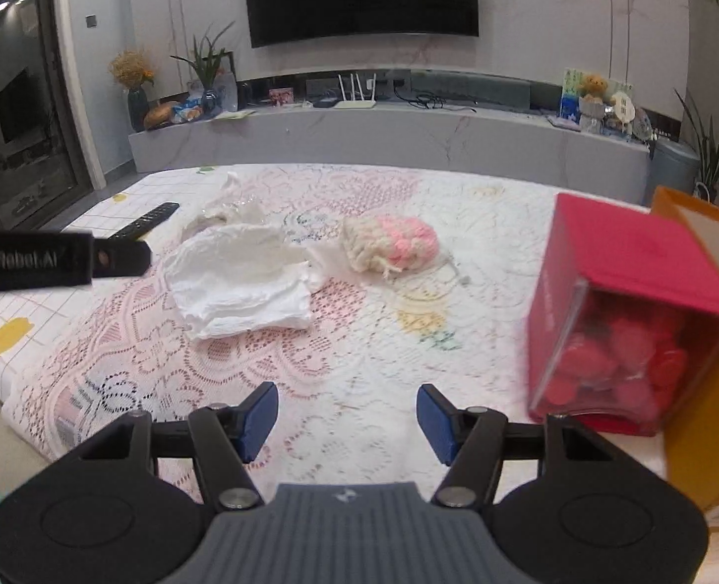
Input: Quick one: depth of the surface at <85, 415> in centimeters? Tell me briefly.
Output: Estimated at 22.8 centimeters.
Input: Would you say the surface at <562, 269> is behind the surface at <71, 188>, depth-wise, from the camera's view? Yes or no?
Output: no
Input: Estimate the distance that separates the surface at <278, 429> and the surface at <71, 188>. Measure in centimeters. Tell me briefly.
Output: Looks like 275.5 centimeters.
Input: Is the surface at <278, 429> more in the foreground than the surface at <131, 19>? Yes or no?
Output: yes
